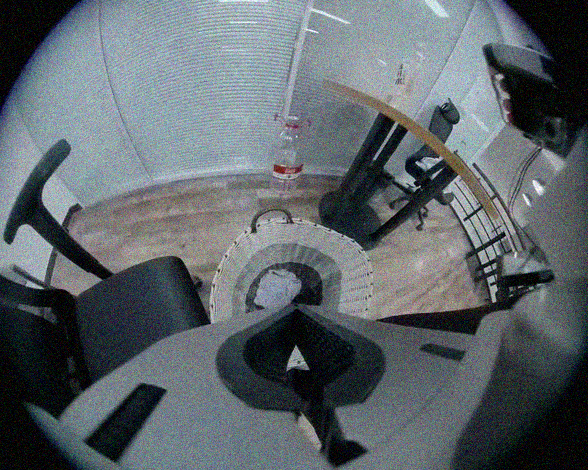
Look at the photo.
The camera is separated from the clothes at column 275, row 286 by 62.0 cm.
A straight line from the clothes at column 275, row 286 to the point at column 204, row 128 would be 108.1 cm long.
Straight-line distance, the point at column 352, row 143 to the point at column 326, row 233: 107.4 cm.
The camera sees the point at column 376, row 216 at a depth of 108.6 cm.
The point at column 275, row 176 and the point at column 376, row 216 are 88.9 cm apart.
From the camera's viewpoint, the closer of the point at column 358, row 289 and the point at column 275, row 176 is the point at column 358, row 289.
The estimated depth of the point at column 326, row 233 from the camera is 43.4 cm.
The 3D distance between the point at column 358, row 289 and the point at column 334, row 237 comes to 18.2 cm.
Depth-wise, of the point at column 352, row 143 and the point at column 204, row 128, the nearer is the point at column 204, row 128.
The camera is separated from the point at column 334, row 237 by 43.7 cm.
